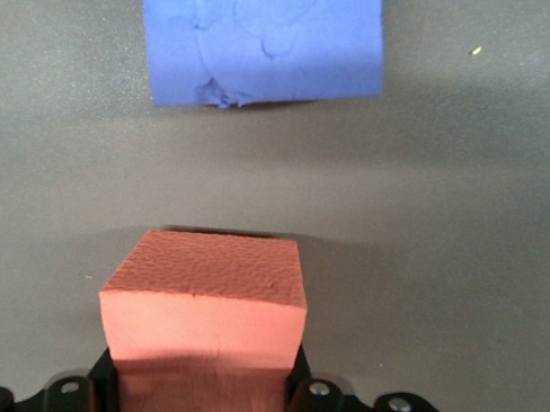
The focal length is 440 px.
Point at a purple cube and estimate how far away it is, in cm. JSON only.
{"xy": [260, 11], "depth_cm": 11.0}
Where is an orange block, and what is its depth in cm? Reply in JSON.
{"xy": [205, 293], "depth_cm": 12.2}
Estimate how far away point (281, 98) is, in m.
0.116
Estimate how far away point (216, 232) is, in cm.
18.9
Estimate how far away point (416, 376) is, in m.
0.197
